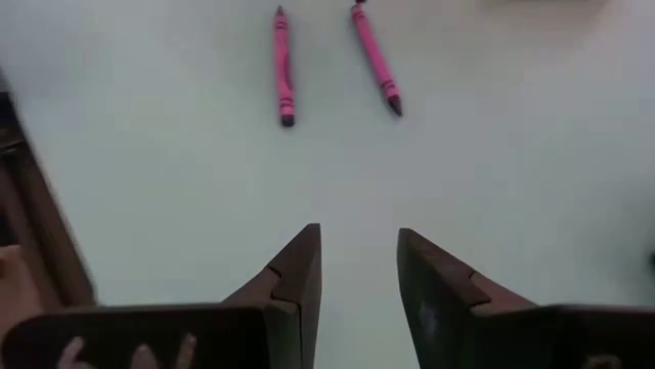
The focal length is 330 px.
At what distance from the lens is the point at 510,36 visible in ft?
0.847

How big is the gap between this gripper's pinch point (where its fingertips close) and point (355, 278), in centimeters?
6.5

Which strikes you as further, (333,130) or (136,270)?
(333,130)

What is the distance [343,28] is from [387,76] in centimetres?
5.0

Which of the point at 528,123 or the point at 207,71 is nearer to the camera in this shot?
the point at 207,71

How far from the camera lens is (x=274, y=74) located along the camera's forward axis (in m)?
0.209

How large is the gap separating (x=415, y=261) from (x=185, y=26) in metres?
0.211

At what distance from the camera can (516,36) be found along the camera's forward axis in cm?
25.9

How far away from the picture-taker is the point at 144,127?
0.595ft

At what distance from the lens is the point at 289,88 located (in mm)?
199

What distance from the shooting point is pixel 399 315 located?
0.164 metres

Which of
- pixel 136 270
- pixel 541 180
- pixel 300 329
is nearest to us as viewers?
pixel 300 329

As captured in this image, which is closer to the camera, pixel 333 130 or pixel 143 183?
pixel 143 183

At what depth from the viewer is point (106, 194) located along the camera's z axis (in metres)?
0.164

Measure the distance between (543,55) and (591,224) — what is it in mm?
136

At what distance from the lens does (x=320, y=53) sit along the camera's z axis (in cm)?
22.1

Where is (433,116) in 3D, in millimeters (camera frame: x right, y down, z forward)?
(65, -45, 216)

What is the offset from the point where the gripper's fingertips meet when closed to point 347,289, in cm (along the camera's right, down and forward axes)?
(-0.3, 3.3, 5.6)

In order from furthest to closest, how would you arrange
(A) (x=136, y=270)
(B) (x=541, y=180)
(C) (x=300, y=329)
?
(B) (x=541, y=180), (A) (x=136, y=270), (C) (x=300, y=329)

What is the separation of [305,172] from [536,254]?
0.458ft

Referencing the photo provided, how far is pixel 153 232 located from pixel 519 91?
0.821ft

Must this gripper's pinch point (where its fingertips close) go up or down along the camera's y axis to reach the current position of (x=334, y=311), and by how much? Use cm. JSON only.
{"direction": "down", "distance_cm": 4.2}

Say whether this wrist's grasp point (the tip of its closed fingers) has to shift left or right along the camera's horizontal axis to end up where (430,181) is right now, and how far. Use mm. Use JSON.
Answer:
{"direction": "right", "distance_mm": 47}

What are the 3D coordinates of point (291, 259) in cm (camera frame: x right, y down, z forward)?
(-1.0, 1.8, 8.1)

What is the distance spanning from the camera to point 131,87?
19.0 cm

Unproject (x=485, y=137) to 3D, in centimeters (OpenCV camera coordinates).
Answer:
(9.9, -3.1, 21.6)

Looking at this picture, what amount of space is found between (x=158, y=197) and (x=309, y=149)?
0.084 metres
